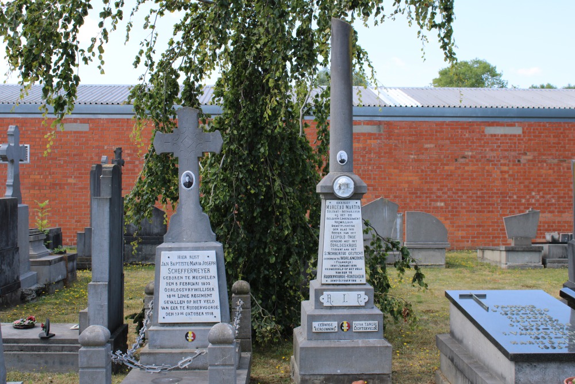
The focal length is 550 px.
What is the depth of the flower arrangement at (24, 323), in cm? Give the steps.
Endpoints: (12, 326), (35, 320)
Actual span ≈ 25.4 cm
Span in the image = √((35 - 12)² + (326 - 320)²) = 24 px
Distance = focal length × actual span / span in the image = 550 × 25.4 / 24 = 582.1 cm
